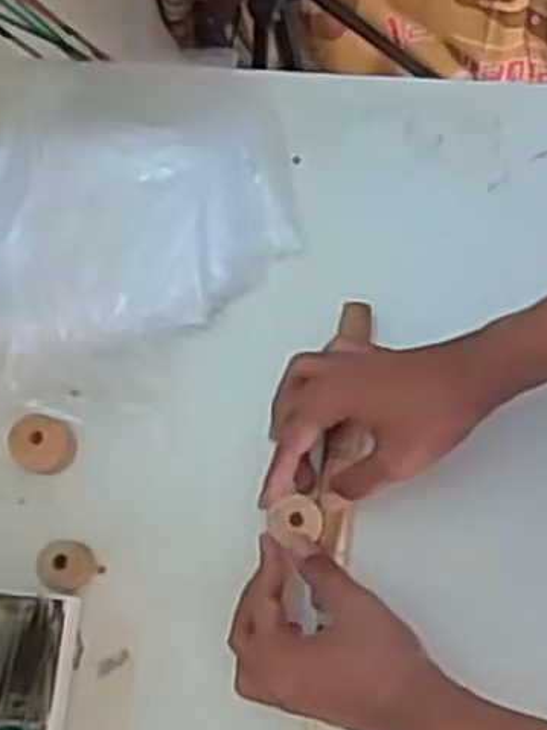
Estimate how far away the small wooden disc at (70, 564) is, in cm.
64.8
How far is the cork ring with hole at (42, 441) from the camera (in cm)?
65.9
